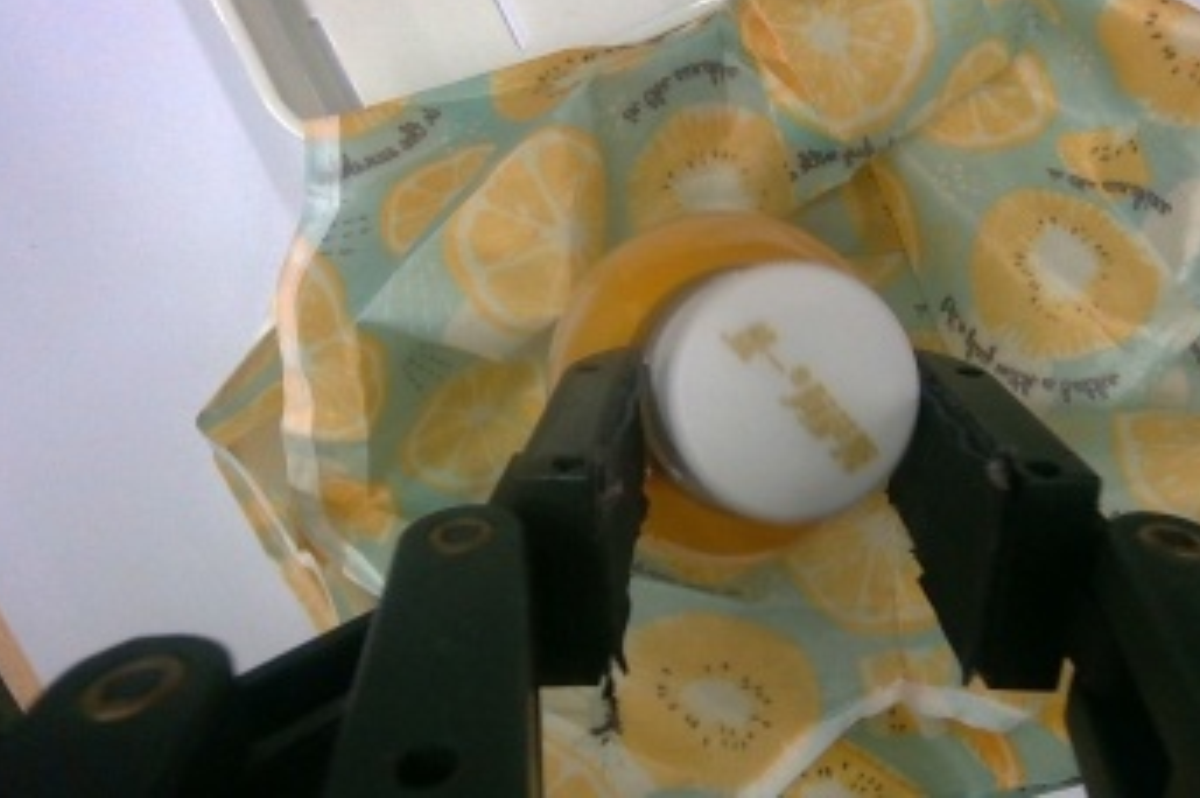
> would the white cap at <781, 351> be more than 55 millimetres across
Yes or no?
no
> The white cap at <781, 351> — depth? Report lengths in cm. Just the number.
9.0
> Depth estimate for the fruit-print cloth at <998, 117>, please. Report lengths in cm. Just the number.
21.4
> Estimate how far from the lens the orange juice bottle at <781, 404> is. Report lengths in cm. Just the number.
9.0
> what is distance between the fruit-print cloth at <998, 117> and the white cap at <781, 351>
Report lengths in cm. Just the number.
16.1
